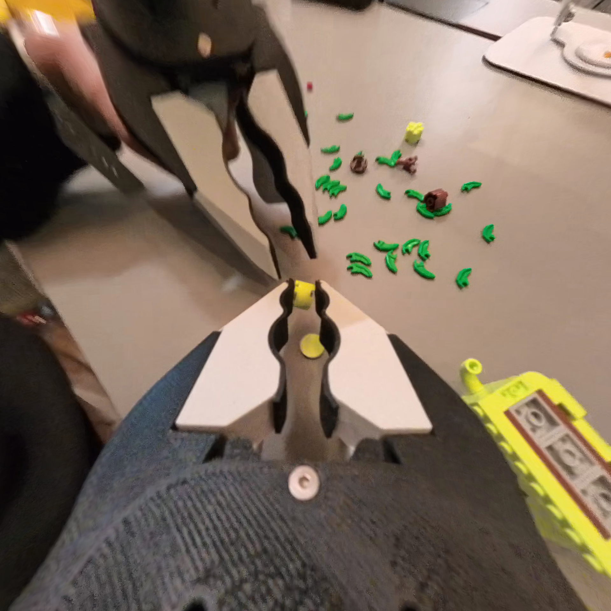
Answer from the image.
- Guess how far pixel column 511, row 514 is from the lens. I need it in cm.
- 4.9 cm
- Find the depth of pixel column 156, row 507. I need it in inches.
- 1.8 in
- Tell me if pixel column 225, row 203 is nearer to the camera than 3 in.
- nope
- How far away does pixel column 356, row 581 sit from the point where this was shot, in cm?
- 3.9 cm
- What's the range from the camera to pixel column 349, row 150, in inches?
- 10.1 in
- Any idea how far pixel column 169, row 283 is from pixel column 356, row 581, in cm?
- 20.1 cm
